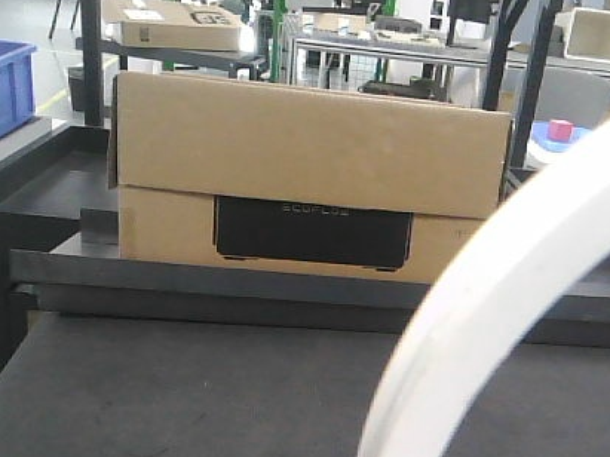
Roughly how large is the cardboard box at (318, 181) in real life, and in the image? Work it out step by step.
Physical size ≈ 45.0 cm
Opposite edges: (118, 163), (498, 198)
Size in the image = √((498 - 118)² + (198 - 163)²) = 382 px
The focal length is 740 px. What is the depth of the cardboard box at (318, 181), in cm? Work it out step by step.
Depth = focal length · physical size / size in the image = 740 · 45.0 / 382 = 87.2 cm
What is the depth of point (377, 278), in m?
0.930
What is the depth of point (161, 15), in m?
2.799
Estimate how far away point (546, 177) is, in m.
0.091
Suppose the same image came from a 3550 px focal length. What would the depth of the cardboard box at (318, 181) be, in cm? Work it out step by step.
Depth = focal length · physical size / size in the image = 3550 · 45.0 / 382 = 418.2 cm
